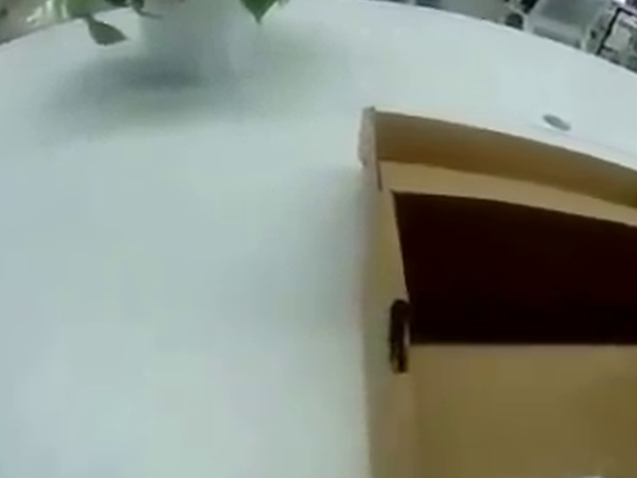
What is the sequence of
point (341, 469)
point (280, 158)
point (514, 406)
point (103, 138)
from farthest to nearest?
1. point (103, 138)
2. point (280, 158)
3. point (514, 406)
4. point (341, 469)

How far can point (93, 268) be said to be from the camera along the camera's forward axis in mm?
268

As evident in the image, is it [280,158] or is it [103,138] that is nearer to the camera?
[280,158]

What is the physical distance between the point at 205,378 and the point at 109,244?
14.0 centimetres

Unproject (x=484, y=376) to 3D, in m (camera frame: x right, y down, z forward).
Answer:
(0.093, 0.077, 0.211)

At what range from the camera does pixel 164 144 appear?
0.379m

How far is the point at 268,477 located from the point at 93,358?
0.128 metres

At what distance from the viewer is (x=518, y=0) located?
2148 mm

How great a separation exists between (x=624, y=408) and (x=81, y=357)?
13.43 inches

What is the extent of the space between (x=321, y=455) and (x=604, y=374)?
187mm

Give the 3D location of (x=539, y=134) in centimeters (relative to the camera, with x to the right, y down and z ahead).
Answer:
(25.6, -13.7, 44.1)

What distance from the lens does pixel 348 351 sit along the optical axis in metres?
0.225

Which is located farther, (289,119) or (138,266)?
(289,119)

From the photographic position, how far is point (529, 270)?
0.684 ft

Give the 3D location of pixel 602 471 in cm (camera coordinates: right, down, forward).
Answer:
(15.4, 12.6, 16.3)

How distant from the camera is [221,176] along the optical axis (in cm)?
33.9

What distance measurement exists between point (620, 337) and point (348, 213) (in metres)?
0.220

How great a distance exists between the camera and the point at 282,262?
272mm

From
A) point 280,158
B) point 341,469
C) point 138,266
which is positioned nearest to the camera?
point 341,469

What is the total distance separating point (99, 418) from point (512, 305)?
249mm

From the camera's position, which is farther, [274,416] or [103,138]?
[103,138]

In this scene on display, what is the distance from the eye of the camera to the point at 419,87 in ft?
1.625

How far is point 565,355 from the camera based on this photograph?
22.1 centimetres
